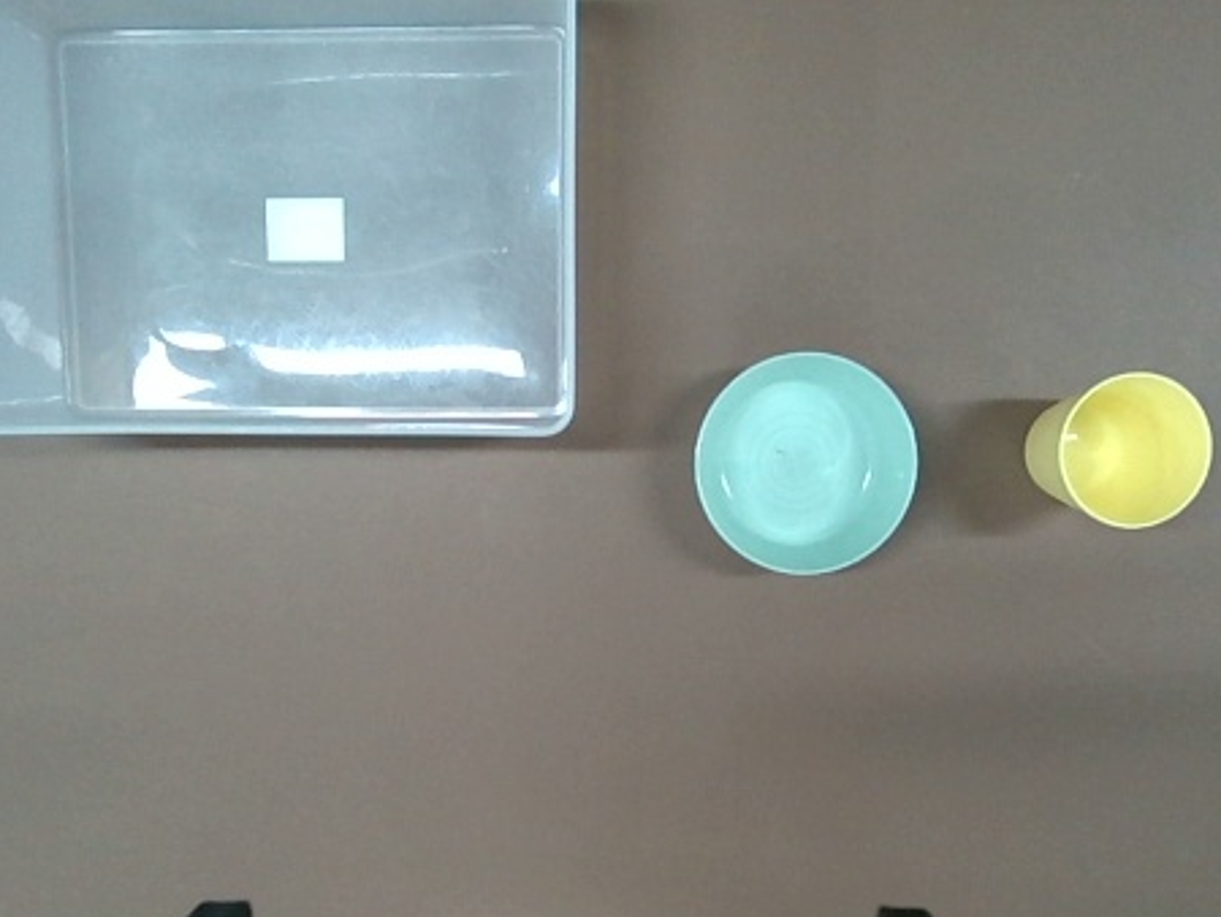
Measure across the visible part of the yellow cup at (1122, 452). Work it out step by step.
Real size ≈ 8.2 cm
Edge pixels: (1091, 389), (1158, 523)
Size in the image = √((1158 - 1091)² + (523 - 389)²) = 150 px
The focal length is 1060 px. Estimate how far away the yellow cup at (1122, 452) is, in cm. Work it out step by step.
Depth = focal length × real size / size in the image = 1060 × 8.2 / 150 = 57.9 cm
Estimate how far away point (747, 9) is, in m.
0.58
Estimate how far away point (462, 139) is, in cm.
59.2
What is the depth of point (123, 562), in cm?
62.7
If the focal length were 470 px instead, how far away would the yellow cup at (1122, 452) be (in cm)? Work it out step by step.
Depth = focal length × real size / size in the image = 470 × 8.2 / 150 = 25.7 cm
